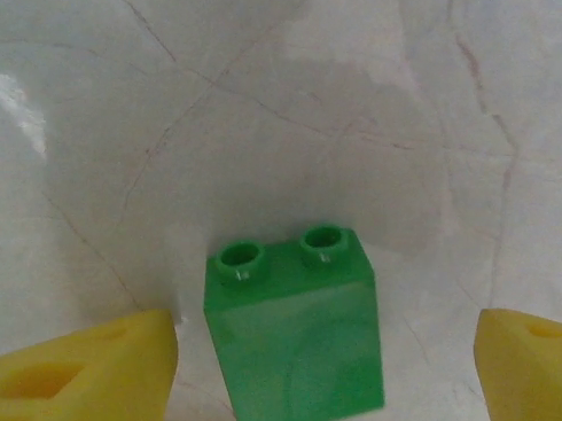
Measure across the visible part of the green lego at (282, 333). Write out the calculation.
Actual size ≈ 3.1 cm
Opposite edges: (215, 348), (378, 314)
Size in pixels = sqrt((378 - 215)^2 + (348 - 314)^2) = 167 px
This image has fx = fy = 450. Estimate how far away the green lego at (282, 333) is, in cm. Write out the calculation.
Distance = focal length * actual size / size in pixels = 450 * 3.1 / 167 = 8.4 cm
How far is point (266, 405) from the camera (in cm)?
9.0
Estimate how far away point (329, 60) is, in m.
0.081
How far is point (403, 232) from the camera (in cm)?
9.9
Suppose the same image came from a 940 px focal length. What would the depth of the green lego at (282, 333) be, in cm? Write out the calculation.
Distance = focal length * actual size / size in pixels = 940 * 3.1 / 167 = 17.4 cm
